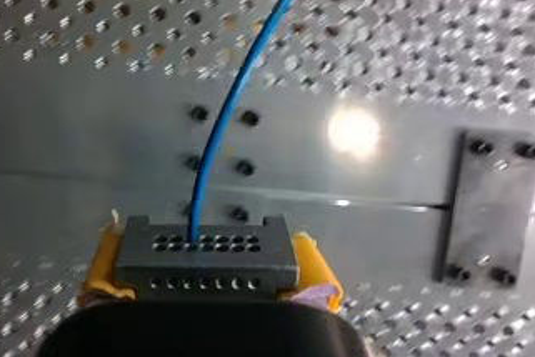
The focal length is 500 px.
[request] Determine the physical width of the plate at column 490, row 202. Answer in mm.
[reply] about 48 millimeters
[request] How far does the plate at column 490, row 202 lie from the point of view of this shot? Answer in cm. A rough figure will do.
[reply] about 31 centimeters
